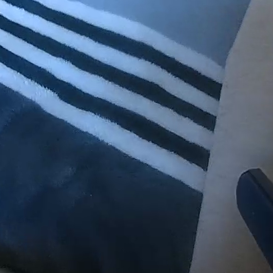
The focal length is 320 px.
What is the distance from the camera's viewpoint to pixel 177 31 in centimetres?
22.8

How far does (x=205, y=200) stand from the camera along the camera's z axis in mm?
182

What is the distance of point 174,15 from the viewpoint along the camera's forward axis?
0.763 ft

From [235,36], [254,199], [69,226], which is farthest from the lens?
[235,36]

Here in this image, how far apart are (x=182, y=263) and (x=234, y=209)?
0.045 meters

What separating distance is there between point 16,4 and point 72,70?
0.083 meters

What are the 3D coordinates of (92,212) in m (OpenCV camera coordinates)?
(-0.025, 0.046, 0.186)

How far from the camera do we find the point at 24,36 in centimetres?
21.9

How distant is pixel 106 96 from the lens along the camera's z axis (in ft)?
0.684

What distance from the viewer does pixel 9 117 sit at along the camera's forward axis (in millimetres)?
199

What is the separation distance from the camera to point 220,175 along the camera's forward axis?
18.1cm

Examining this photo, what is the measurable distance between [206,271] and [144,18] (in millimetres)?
184

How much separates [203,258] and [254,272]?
33 millimetres

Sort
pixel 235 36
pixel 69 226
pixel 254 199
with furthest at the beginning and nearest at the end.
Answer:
pixel 235 36, pixel 69 226, pixel 254 199

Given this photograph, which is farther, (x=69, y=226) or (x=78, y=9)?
(x=78, y=9)

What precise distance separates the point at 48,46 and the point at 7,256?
0.497 ft

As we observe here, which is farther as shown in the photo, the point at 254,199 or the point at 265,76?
the point at 265,76

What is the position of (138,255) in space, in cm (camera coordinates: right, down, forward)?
(0.2, 7.3, 18.2)

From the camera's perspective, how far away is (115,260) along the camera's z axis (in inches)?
7.15

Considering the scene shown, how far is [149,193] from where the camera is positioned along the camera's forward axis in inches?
7.52

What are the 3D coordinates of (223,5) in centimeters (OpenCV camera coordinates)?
(7.5, -10.6, 23.9)

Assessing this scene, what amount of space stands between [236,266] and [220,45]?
0.156 metres
